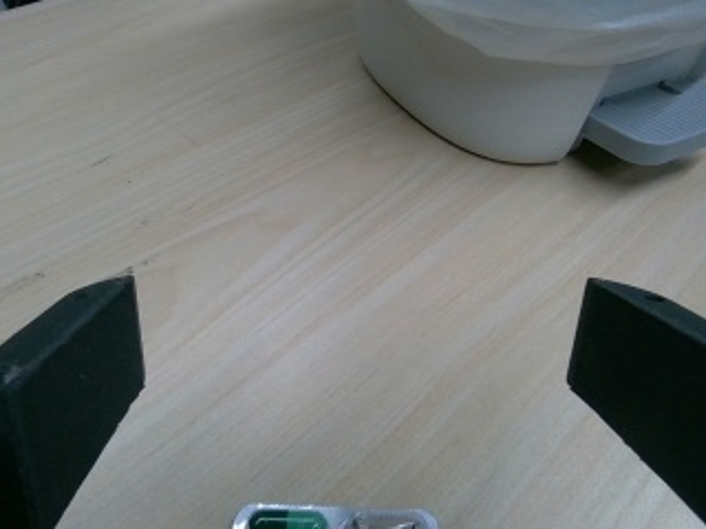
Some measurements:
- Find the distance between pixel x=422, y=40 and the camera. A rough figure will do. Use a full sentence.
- The z-distance from the camera to pixel x=422, y=40 is 23 centimetres.
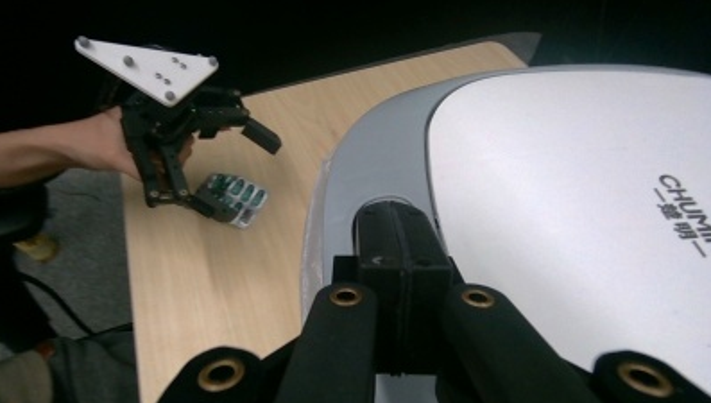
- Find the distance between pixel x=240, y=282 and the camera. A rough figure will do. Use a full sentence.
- The z-distance from the camera to pixel x=240, y=282 is 38 centimetres.
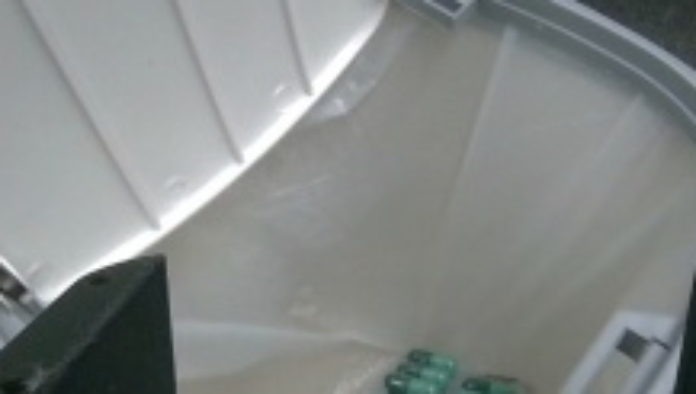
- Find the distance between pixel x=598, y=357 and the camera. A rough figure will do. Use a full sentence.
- The z-distance from the camera to pixel x=598, y=357 is 15 centimetres.
